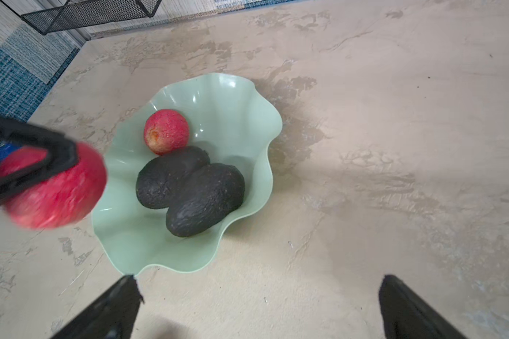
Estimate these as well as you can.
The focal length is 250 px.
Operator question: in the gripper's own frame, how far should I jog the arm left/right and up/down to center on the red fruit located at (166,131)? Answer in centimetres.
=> 10.9 centimeters to the left, 2.7 centimeters down
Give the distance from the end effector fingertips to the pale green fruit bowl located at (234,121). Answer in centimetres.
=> ~24.3 centimeters
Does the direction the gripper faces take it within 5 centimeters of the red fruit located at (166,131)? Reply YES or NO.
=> NO
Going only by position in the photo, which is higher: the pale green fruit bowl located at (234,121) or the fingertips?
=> the pale green fruit bowl located at (234,121)
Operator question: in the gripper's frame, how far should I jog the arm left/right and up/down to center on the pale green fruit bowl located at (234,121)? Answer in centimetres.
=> 2.8 centimeters to the left, 2.3 centimeters down
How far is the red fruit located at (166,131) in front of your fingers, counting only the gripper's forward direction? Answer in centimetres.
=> ~21.8 centimeters
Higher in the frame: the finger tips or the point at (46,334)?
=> the finger tips
